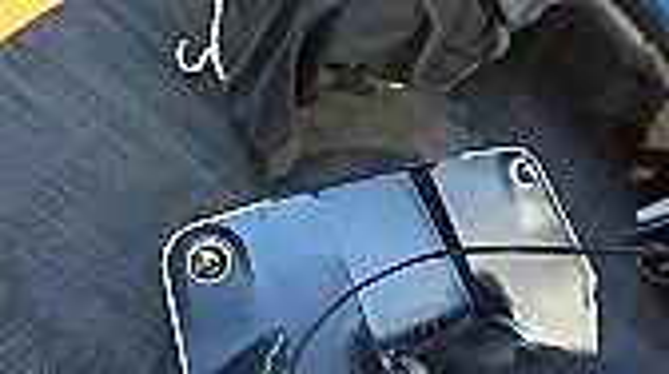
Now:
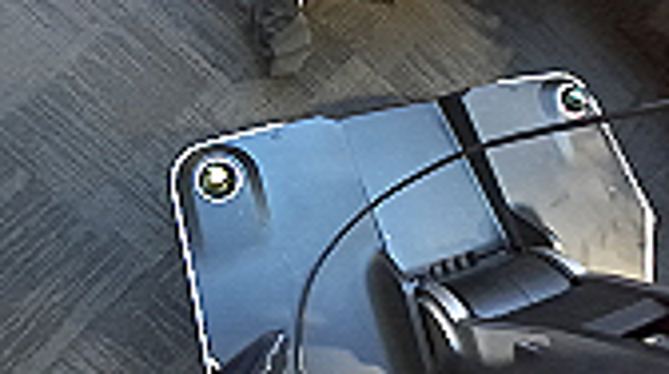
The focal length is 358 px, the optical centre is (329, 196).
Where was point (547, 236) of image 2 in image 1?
[506, 304]
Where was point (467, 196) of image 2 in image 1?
[436, 262]
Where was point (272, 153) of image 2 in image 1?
[260, 232]
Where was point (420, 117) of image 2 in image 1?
[392, 187]
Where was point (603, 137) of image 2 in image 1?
[551, 206]
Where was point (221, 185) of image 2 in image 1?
[211, 268]
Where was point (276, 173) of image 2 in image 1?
[263, 250]
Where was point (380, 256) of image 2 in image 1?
[360, 329]
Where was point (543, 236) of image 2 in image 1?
[502, 304]
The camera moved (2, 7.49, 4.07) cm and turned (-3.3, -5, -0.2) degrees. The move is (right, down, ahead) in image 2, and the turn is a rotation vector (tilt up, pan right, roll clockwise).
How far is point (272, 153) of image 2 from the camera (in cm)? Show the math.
Same point in image 1: (260, 232)
Lens distortion: small
Without the rotation = (260, 232) rotated by (3.3, 5, 0.2) degrees = (292, 211)
Disparity in y = 211 - 153 = 58 px
Pixels from centre = 211 - 196 = 15 px
Depth = (focal length * move down - pixels from centre * move ahead) / disparity = (358 * 7.49 - 15 * 4.07) / 58 = (2681.42 - 61.05) / 58 = 2620.37 / 58 = 45.2 cm
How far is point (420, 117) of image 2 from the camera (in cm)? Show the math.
Same point in image 1: (392, 187)
Lens distortion: small
Without the rotation = (392, 187) rotated by (3.3, 5, 0.2) degrees = (425, 166)
Disparity in y = 166 - 117 = 49 px
Pixels from centre = 166 - 196 = -30 px
Depth = (focal length * move down - pixels from centre * move ahead) / disparity = (358 * 7.49 - (-30) * 4.07) / 49 = (2681.42 - (-122.1)) / 49 = 2803.52 / 49 = 57.2 cm
